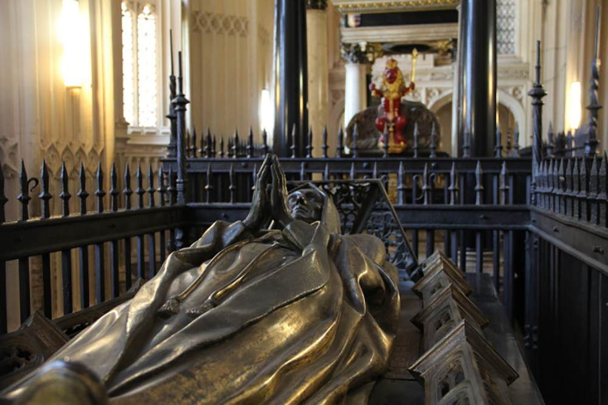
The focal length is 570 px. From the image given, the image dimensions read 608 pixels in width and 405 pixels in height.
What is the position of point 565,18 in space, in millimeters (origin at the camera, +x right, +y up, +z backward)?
(5191, 3653, -11242)

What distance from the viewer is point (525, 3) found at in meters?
14.6

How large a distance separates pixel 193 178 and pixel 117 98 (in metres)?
2.58

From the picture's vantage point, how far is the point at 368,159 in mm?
5441

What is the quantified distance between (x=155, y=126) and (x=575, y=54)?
7.58m

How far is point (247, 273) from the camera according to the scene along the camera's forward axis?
1.80m

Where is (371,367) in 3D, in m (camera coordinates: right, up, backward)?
(0.19, -0.47, -1.62)

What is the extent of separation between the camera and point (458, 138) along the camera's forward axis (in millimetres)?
7086

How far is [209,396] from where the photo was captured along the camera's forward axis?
4.19ft

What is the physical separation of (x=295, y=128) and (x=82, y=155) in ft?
9.17

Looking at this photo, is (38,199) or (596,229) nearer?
(596,229)

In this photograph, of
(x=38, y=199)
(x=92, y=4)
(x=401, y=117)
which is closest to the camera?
(x=38, y=199)

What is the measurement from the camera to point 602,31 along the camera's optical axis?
9352mm

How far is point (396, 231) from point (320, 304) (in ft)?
6.62

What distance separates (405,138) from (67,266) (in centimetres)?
714

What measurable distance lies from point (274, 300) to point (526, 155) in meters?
6.17

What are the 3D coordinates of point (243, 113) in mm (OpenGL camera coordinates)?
(-1091, 1601, -10227)

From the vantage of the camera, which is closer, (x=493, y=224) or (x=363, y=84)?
(x=493, y=224)

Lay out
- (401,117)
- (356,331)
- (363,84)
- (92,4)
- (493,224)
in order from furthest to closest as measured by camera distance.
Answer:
(363,84) > (401,117) > (92,4) > (493,224) > (356,331)

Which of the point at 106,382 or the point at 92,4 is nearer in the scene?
the point at 106,382

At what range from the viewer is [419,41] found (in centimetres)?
1324

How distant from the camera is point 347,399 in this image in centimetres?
154

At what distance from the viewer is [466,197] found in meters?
5.93
